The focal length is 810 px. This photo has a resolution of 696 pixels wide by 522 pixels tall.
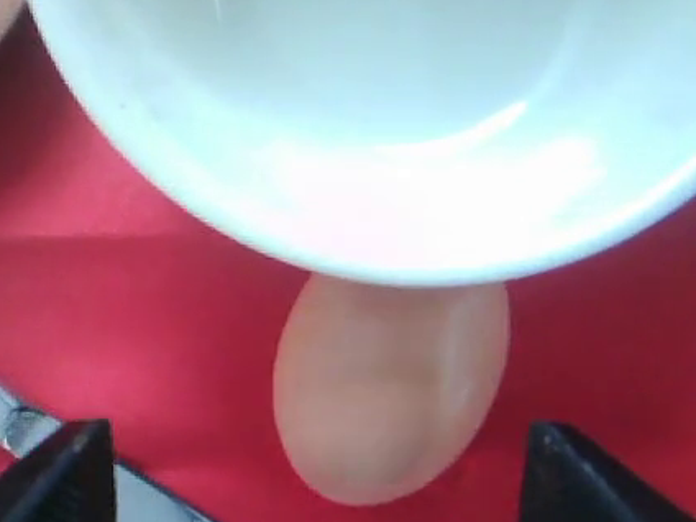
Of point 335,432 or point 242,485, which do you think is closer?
point 335,432

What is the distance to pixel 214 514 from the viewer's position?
0.581ft

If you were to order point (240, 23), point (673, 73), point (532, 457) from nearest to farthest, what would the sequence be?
1. point (532, 457)
2. point (673, 73)
3. point (240, 23)

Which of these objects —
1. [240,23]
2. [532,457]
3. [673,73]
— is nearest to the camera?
[532,457]

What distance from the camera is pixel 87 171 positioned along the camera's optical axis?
17.4cm

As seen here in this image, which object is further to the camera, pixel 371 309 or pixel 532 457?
pixel 371 309

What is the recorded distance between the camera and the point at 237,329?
6.92 inches

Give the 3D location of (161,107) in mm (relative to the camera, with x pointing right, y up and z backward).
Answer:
(-30, 25, -131)

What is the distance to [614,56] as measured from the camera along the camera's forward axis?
0.156 metres

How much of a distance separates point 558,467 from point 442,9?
99 mm

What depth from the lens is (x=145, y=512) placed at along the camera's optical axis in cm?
17.6

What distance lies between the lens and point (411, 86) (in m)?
0.166

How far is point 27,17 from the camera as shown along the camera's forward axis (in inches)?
6.81

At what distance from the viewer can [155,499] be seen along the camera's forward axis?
17.6 centimetres

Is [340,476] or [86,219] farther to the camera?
[86,219]

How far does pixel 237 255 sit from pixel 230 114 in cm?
3.6

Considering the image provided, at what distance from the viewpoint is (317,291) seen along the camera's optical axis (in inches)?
5.94

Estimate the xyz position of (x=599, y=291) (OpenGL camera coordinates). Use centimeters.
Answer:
(5.4, -0.7, -17.6)

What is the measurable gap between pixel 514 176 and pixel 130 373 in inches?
3.61

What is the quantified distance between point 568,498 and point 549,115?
0.083 meters

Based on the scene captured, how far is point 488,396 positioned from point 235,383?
0.056 m

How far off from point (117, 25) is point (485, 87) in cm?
7.4

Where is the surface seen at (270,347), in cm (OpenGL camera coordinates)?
(-1.7, -1.9, -17.6)
